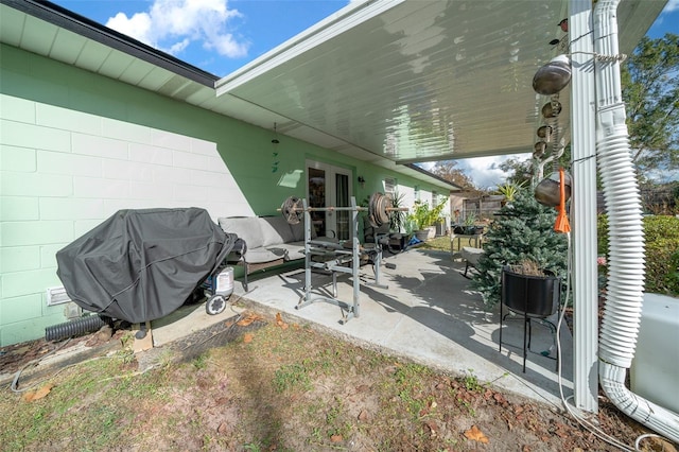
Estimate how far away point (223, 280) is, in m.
3.31
